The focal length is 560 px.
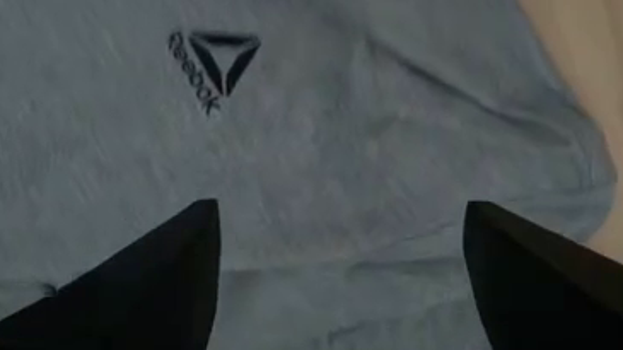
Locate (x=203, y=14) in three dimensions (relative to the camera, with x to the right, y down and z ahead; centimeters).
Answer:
(-4.6, -6.9, 23.1)

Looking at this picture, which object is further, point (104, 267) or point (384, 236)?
point (384, 236)

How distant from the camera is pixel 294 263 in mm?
267

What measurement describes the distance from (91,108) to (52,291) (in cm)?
10.4

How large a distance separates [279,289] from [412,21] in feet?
0.46

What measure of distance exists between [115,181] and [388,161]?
5.07 inches

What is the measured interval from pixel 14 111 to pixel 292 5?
0.468 feet

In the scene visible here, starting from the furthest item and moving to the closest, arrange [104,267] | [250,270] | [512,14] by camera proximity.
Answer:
[250,270]
[512,14]
[104,267]

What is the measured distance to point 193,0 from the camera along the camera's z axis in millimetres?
229

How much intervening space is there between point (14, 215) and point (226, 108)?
127 millimetres

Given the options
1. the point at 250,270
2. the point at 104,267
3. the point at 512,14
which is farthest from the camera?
the point at 250,270

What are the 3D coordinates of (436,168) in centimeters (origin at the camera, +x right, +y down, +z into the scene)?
(5.4, -0.3, 24.3)

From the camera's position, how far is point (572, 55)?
221mm

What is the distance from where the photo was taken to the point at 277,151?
0.816 ft

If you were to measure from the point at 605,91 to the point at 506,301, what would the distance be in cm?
16.7

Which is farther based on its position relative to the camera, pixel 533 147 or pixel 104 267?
pixel 533 147

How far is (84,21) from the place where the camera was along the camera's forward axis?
23.7 cm

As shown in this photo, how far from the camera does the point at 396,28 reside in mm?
224

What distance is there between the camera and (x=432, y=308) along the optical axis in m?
0.27

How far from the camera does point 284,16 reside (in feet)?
0.74

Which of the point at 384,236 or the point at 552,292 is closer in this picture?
the point at 552,292

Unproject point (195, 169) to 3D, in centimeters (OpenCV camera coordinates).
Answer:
(-5.4, -0.3, 25.6)

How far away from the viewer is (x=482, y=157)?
0.24 metres
